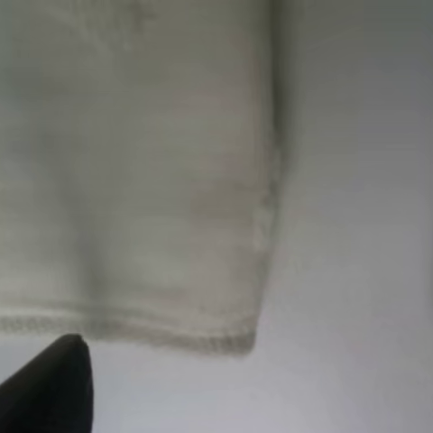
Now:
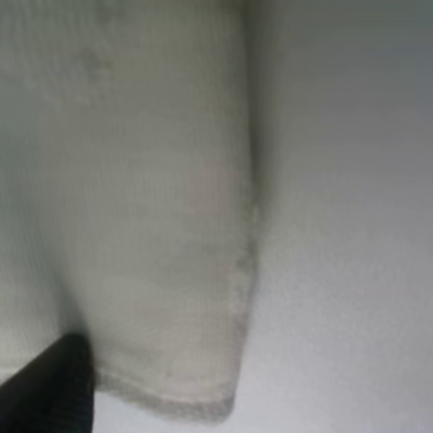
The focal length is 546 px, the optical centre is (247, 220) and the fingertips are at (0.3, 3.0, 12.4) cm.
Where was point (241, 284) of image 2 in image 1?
[264, 221]
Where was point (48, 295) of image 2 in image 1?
[77, 235]
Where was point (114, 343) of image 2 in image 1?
[141, 284]
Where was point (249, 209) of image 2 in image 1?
[272, 151]
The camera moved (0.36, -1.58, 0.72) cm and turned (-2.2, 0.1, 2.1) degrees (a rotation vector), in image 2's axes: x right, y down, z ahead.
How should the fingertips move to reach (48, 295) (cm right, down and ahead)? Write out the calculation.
In image 1: (77, 235)
Lens distortion: small
With the camera's turn undone = (77, 235) rotated by (2.2, -0.1, -2.1) degrees = (76, 220)
Disparity in y = 220 − 295 = -75 px
Pixels from centre = 220 − 220 = 0 px
Depth = (focal length × move down − pixels from centre × move ahead) ÷ disparity = (546 × (-1.58) − 0 × 0.72) ÷ (-75) = (-862.68 − 0) ÷ (-75) = -862.68 ÷ (-75) = 11.5 cm
Right of the camera = (x − centre x) × depth ÷ focal length = (48 − 247) × 11.5 ÷ 546 = -4.2 cm
Down from the camera = (y − centre y) × depth ÷ focal length = (295 − 220) × 11.5 ÷ 546 = 1.6 cm
Offset = (right, down, depth) − fingertips = (-4.2, 1.6, 11.5) − (0.3, 3.0, 12.4) = (-4.5, -1.4, -0.9) cm
Between the fingers? maybe
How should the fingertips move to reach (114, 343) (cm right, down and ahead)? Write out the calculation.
In image 1: (141, 284)
Lens distortion: small
With the camera's turn undone = (141, 284) rotated by (2.2, -0.1, -2.1) degrees = (142, 267)
Disparity in y = 267 − 343 = -76 px
Pixels from centre = 267 − 220 = 47 px
Depth = (focal length × move down − pixels from centre × move ahead) ÷ disparity = (546 × (-1.58) − 47 × 0.72) ÷ (-76) = (-862.68 − 33.84) ÷ (-76) = -896.52 ÷ (-76) = 11.8 cm
Right of the camera = (x − centre x) × depth ÷ focal length = (114 − 247) × 11.8 ÷ 546 = -2.9 cm
Down from the camera = (y − centre y) × depth ÷ focal length = (343 − 220) × 11.8 ÷ 546 = 2.7 cm
Offset = (right, down, depth) − fingertips = (-2.9, 2.7, 11.8) − (0.3, 3.0, 12.4) = (-3.2, -0.3, -0.6) cm
Between the fingers? maybe
